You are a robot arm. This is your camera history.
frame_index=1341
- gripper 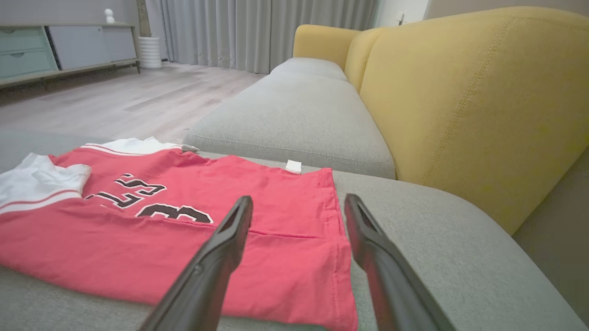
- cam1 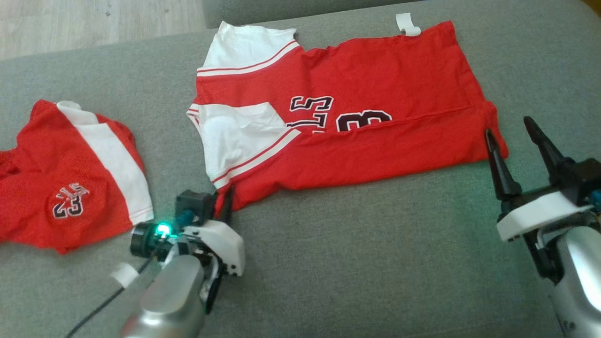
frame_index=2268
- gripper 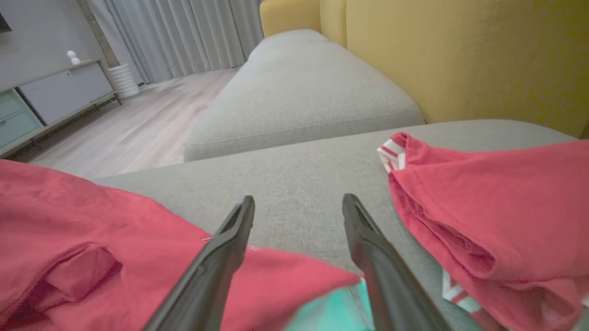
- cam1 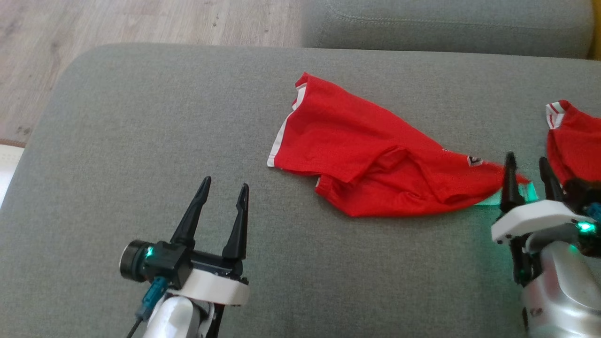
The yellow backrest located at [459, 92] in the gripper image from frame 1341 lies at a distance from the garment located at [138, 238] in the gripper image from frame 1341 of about 0.554 metres.
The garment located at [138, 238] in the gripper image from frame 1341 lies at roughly 0.207 metres from the camera.
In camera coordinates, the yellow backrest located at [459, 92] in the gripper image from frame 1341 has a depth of 0.421 metres.
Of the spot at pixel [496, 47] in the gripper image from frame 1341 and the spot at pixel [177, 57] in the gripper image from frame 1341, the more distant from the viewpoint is the spot at pixel [177, 57] in the gripper image from frame 1341.
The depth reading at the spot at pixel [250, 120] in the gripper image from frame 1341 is 0.601 metres.
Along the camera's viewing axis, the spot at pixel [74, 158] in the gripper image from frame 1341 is 0.320 metres out.
